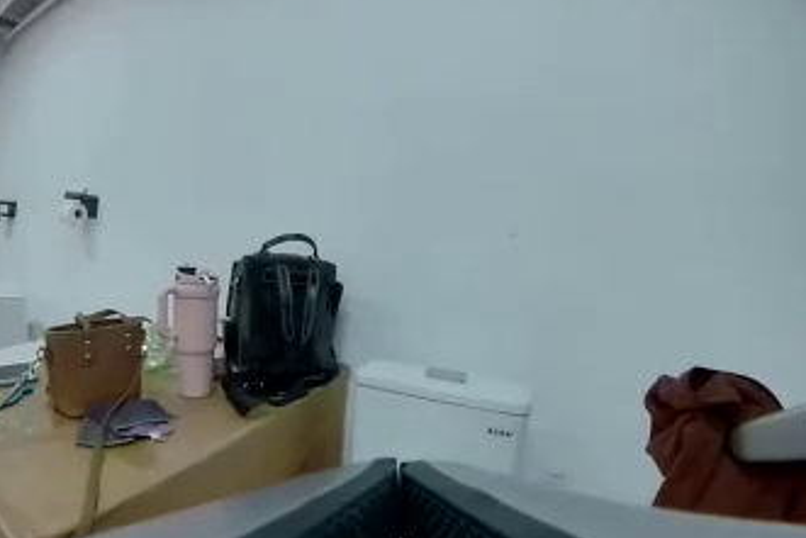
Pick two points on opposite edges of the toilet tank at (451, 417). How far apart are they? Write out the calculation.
True span ≈ 36.3 cm
Edges: (348, 408), (525, 424)
Span in pixels = √((525 − 348)² + (424 − 408)²) = 178 px
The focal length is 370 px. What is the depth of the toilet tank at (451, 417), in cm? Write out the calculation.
Depth = focal length × true span / span in pixels = 370 × 36.3 / 178 = 75.5 cm
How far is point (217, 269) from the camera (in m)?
1.104
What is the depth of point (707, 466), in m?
0.180
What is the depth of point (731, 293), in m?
0.708
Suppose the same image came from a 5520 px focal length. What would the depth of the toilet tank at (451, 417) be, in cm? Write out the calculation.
Depth = focal length × true span / span in pixels = 5520 × 36.3 / 178 = 1125.7 cm
